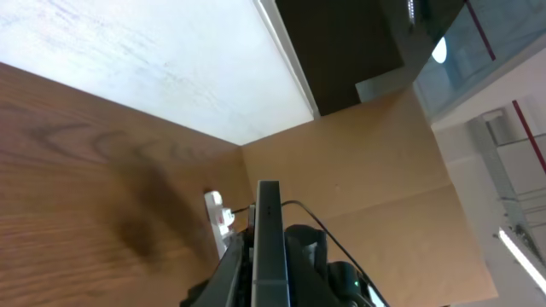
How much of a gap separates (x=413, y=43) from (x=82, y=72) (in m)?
0.913

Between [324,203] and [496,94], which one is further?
[496,94]

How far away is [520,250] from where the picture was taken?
9.583 ft

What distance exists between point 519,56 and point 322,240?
1.762 meters

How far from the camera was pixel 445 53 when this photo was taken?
282.8 centimetres

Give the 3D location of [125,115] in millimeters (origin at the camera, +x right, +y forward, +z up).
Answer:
(-327, 604, 85)

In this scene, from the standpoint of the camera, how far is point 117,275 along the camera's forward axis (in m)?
0.457

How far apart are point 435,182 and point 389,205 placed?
185mm

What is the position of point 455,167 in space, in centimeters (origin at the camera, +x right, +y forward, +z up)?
(211.1, 322.3, -15.8)

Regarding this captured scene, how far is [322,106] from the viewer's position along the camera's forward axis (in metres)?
1.118

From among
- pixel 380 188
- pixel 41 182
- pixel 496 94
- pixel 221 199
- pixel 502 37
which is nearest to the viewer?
pixel 41 182

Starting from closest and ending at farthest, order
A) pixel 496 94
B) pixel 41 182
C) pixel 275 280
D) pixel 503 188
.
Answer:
pixel 275 280, pixel 41 182, pixel 496 94, pixel 503 188

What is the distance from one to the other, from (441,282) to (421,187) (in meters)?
0.342

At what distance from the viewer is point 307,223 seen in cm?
115.0

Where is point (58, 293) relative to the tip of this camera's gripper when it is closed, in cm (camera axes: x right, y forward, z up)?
(-28.7, 26.9, -15.2)

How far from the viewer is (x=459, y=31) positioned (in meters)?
2.811

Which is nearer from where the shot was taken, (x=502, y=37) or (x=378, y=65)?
(x=378, y=65)

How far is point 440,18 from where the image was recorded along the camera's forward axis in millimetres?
793

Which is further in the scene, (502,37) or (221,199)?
(502,37)

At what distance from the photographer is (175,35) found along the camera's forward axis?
0.432 metres

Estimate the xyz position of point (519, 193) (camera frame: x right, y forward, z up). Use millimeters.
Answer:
(2528, 2839, -405)

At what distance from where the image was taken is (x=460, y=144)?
10.589 ft

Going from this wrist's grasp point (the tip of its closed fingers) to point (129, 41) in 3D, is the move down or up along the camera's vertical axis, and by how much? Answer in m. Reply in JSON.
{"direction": "up", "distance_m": 0.205}

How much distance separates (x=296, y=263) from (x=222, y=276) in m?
0.019

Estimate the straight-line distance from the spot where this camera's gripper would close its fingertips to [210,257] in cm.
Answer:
72.0

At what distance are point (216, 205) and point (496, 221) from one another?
11.553 ft

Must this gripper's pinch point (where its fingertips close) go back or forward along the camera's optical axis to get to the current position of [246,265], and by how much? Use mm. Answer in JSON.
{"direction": "back", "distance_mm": 20}
